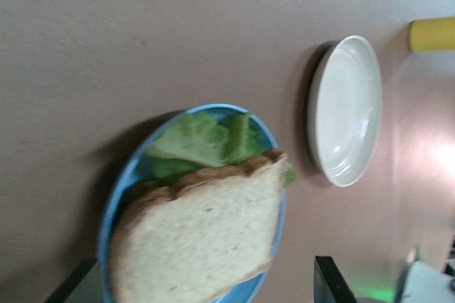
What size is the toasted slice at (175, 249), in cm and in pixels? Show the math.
Physical span ≈ 14.3 cm
Opposite edges: (110, 279), (280, 202)
Span in pixels = √((280 - 110)² + (279 - 202)²) = 187 px
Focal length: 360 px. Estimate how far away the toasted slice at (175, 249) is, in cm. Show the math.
Depth = focal length · physical span / span in pixels = 360 · 14.3 / 187 = 27.5 cm
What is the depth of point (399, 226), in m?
0.791
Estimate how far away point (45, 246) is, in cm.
22.1
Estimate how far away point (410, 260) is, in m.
0.897
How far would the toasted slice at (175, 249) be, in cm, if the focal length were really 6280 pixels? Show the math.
Depth = focal length · physical span / span in pixels = 6280 · 14.3 / 187 = 480.2 cm
